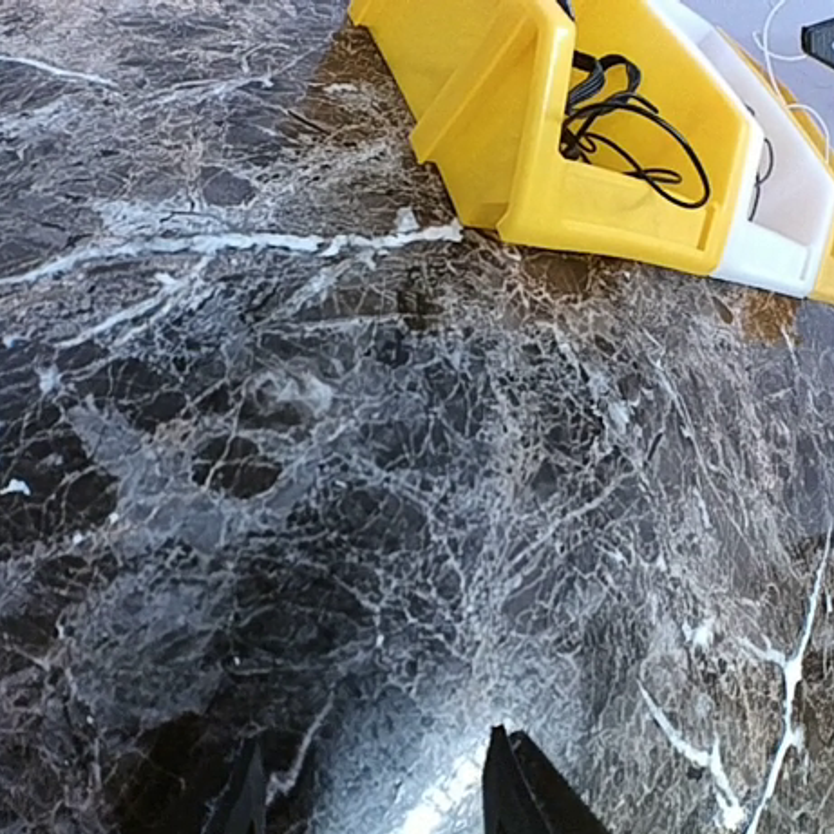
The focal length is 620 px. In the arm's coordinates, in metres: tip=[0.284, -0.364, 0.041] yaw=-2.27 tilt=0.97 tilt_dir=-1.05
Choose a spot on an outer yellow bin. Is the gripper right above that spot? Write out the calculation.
Outer yellow bin: at (482, 67)
Where the gripper would land: (314, 758)
Error right in the picture ~ 0.028 m
Error up in the picture ~ 0.181 m
Picture right, in the arm's axes = (cos(yaw), sin(yaw)) = (cos(-2.27), sin(-2.27)) = (-0.644, -0.765)
Picture up, in the arm's axes = (-sin(yaw), cos(yaw)) = (0.765, -0.644)
Move = error right * picture right + error up * picture up = 0.028 * (-0.644, -0.765) + 0.181 * (0.765, -0.644) = (0.120, -0.138) m
Goal = tip + move = (0.284, -0.364) + (0.120, -0.138) = (0.404, -0.502) m
Distance to move = sqrt(0.120**2 + (-0.138)**2) = 0.183 m
Lined up (within 0.02 m)? 0.183 >= 0.02, so no
